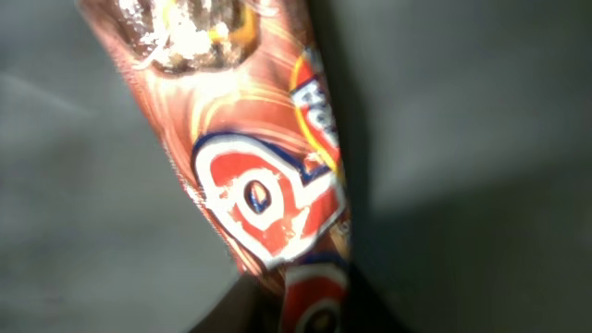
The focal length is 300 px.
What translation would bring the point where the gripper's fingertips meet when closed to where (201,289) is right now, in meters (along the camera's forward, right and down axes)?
(0.007, -0.032, 0.008)

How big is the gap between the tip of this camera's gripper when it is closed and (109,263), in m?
0.064

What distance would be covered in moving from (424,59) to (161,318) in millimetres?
119

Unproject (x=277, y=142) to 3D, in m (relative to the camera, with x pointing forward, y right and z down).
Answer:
(0.063, -0.004, -0.005)

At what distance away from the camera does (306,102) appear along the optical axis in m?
0.063

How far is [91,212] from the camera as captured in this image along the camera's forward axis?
0.311ft

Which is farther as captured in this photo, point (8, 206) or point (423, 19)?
point (8, 206)

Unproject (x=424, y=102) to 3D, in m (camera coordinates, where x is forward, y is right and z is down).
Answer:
(0.076, 0.032, -0.017)

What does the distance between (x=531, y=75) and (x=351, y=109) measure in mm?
44

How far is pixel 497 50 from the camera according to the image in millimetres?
71

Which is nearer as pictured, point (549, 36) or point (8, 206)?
point (549, 36)

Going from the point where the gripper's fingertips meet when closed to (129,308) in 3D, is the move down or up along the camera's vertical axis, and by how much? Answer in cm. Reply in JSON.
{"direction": "down", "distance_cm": 1.8}

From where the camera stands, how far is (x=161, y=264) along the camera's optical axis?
10.0 centimetres

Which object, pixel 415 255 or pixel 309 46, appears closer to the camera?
pixel 309 46

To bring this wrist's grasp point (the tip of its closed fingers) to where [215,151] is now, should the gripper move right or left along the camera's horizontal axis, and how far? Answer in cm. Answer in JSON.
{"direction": "left", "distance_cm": 1.6}

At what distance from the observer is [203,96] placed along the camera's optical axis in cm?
6.1

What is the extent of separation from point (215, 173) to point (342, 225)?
3.1cm

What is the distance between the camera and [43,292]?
0.108m

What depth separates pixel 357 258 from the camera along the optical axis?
0.095 meters

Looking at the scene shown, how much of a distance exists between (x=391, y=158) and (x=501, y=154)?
0.095 feet

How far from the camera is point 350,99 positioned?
0.256 ft

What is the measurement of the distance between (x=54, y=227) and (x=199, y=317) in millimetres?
57

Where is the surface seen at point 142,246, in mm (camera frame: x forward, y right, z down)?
(98, -51, 26)

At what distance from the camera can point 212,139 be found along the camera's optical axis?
0.063 meters

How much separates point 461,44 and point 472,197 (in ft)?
0.137
